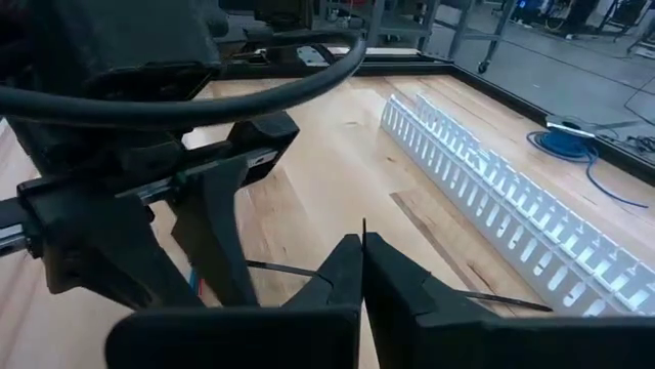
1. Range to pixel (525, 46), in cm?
395.9 cm
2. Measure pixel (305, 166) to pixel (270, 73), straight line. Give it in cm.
26.6 cm
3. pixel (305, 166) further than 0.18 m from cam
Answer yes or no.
Yes
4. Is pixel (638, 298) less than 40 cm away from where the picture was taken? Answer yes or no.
Yes
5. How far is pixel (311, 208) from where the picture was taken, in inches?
12.3 in
